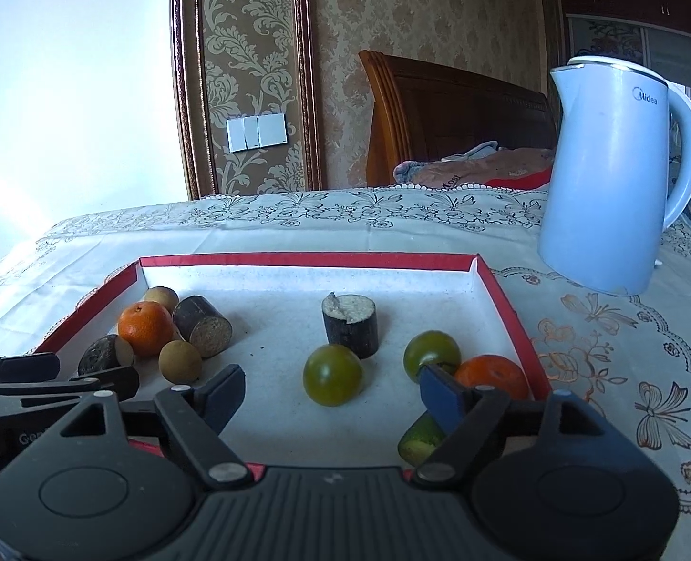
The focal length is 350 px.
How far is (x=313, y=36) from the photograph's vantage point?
0.888 meters

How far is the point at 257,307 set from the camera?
279mm

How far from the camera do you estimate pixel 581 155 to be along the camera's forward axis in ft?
0.903

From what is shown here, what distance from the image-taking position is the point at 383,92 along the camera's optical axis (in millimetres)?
1042

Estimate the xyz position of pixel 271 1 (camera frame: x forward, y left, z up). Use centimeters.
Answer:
(74.7, 19.4, 77.7)

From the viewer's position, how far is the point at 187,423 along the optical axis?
6.9cm

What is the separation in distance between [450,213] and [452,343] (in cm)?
33.2

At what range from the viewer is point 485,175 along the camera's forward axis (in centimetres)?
108.9

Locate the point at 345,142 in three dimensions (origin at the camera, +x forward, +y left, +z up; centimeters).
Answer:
(112.8, -0.1, 46.1)

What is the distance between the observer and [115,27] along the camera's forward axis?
0.565m

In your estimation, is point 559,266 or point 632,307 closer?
point 632,307

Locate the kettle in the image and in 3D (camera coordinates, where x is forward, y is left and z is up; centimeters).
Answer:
(615, 181), at (25.5, -25.5, 9.3)

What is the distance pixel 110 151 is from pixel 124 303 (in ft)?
2.168

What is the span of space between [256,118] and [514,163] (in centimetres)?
100.4

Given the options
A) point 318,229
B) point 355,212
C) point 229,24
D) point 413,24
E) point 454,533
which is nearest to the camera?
point 454,533

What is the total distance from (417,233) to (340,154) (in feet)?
2.674

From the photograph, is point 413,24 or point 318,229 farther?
point 413,24

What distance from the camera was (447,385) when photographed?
0.359 feet
